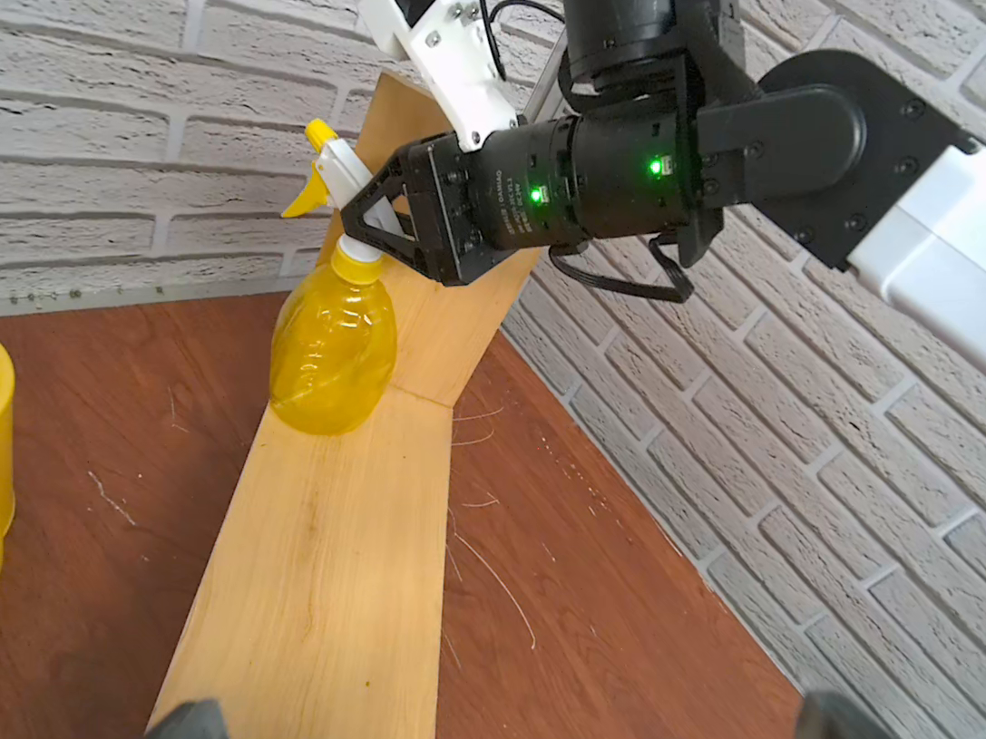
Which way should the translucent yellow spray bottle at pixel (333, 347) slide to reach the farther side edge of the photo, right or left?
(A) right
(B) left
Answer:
A
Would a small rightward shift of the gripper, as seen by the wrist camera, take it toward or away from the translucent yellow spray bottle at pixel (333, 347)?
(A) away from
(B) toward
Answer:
A
